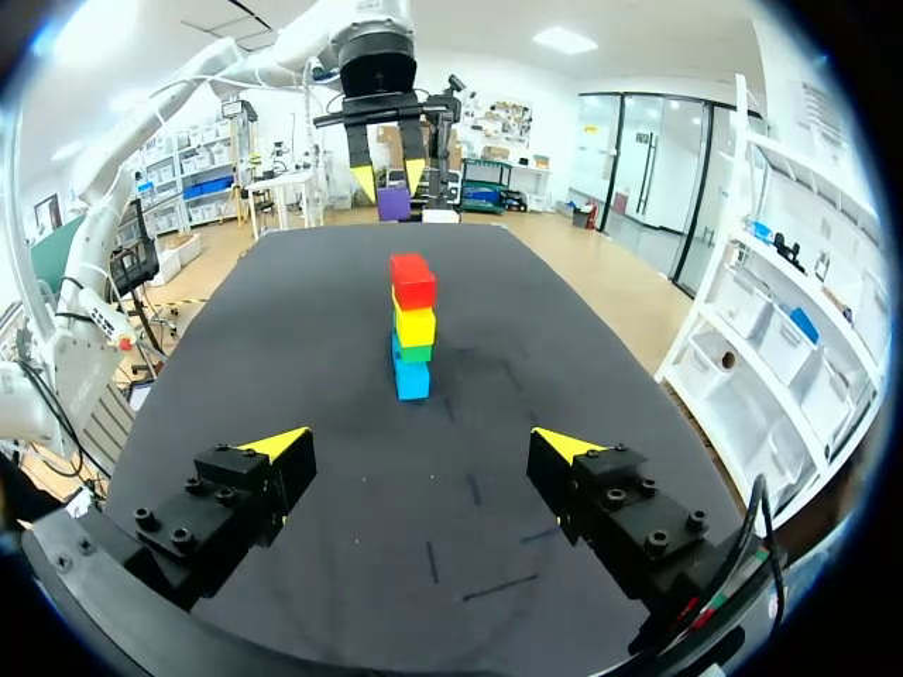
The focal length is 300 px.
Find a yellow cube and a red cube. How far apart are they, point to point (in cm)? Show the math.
Yellow cube: pixel (415, 325), depth ≈ 26.4 cm
Red cube: pixel (412, 278), depth ≈ 26.1 cm
Offset in the image plane ≈ 4.1 cm
Depth offset = 26.4 - 26.1 = 0.3 cm
Distance = √(offset in the image plane² + depth offset²) = √(4.1² + 0.3²) = 4.1 cm
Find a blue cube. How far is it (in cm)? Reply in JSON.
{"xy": [412, 374], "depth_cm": 28.7}
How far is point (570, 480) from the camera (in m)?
0.068
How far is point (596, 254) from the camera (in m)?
3.002
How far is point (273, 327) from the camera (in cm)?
37.7
